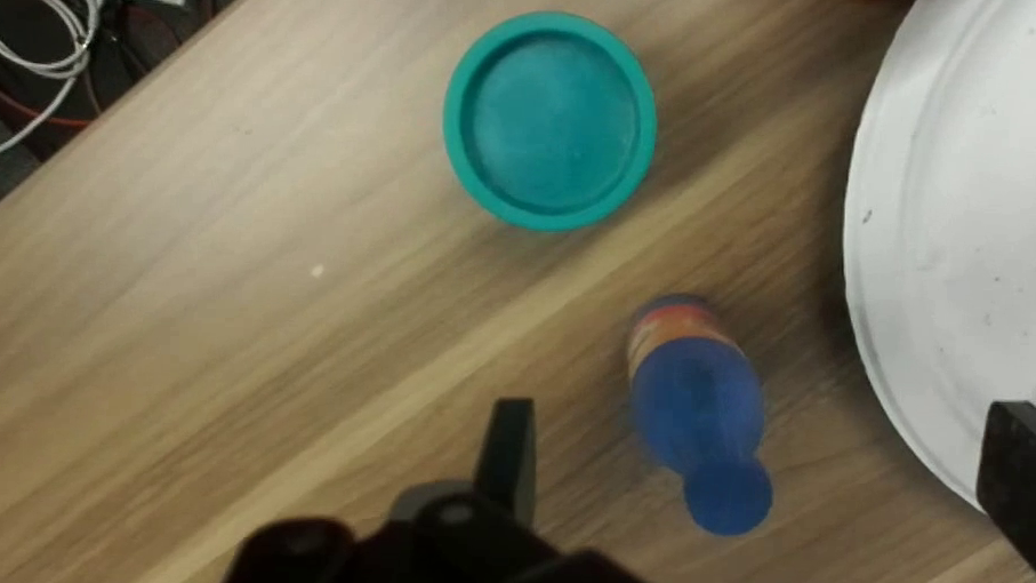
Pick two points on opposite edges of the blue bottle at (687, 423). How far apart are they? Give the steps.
Physical size ≈ 3.1 cm
Edge pixels: (648, 449), (757, 379)
Size in the image = √((757 - 648)² + (449 - 379)²) = 130 px
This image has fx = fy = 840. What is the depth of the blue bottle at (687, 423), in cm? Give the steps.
Distance from the camera = focal length × physical size / size in the image = 840 × 3.1 / 130 = 20.0 cm
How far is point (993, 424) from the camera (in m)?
0.156
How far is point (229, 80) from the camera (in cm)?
24.9
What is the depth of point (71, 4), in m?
1.266
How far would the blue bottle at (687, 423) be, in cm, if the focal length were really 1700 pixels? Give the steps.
Distance from the camera = focal length × physical size / size in the image = 1700 × 3.1 / 130 = 40.5 cm
